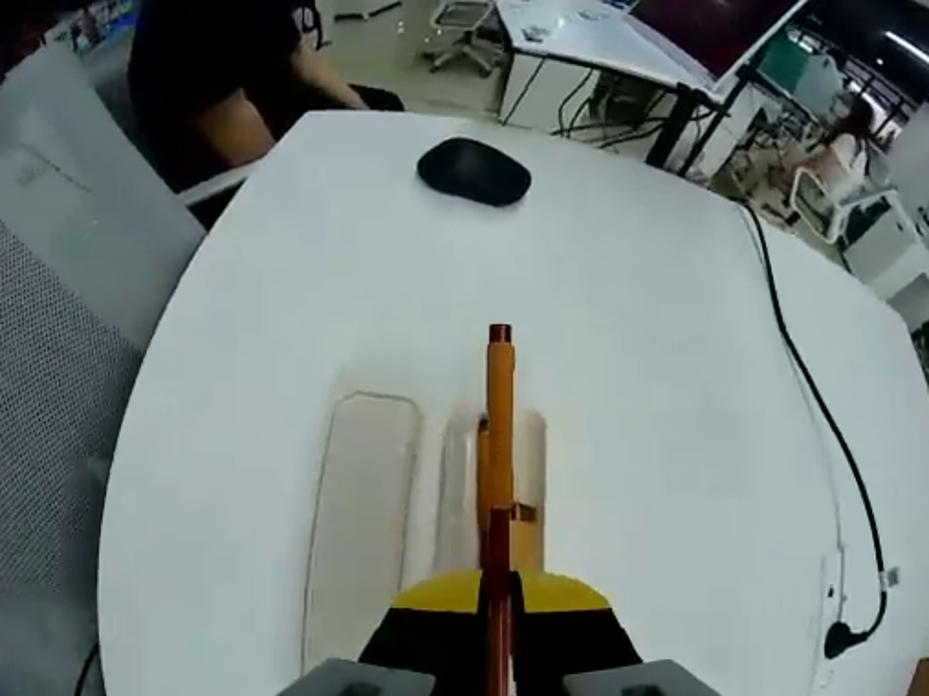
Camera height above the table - 8.4 in.
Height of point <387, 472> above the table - 0.0 in.
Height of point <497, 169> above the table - 0.9 in.
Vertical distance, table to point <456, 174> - 0.7 in.
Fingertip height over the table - 3.0 in.
